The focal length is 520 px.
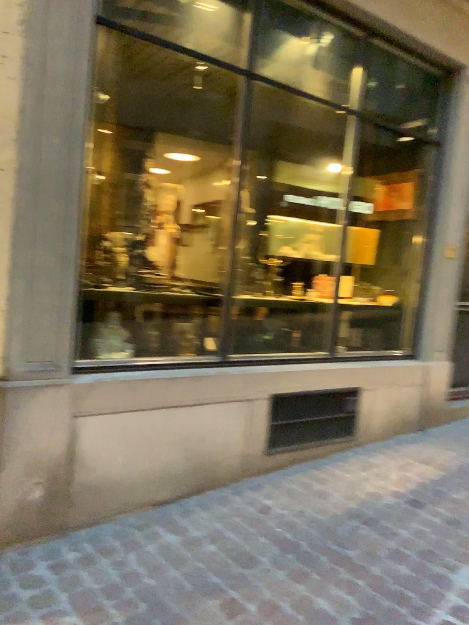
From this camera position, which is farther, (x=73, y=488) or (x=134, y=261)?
(x=134, y=261)

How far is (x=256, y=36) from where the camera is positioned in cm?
278

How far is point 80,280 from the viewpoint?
2.06 m

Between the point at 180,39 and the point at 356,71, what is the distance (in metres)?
1.68

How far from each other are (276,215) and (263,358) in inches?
36.0

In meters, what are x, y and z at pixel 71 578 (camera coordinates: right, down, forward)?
(-0.60, 1.00, 1.89)

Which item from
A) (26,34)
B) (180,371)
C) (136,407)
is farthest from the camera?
(180,371)

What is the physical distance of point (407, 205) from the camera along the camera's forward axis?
3.83 meters

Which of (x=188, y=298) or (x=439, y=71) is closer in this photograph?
(x=188, y=298)

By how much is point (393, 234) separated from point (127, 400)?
2.53 m

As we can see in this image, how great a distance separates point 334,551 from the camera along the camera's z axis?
2.11m

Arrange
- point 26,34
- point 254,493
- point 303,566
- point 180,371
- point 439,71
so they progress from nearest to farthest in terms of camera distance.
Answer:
point 26,34 < point 303,566 < point 180,371 < point 254,493 < point 439,71

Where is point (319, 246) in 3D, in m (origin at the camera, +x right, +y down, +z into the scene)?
(0.56, -0.38, 3.32)

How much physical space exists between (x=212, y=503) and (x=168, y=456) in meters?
0.32

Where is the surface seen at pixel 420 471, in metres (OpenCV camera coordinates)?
(1.04, 0.92, 2.87)

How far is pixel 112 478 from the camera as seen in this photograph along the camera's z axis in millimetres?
2225

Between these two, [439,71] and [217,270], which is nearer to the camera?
[217,270]

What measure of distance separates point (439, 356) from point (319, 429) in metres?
1.23

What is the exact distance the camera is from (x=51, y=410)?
2.04m

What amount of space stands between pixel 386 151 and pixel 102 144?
2.56 metres

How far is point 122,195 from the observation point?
2805mm

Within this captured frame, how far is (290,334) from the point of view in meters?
3.13

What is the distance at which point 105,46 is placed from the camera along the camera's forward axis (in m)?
2.04
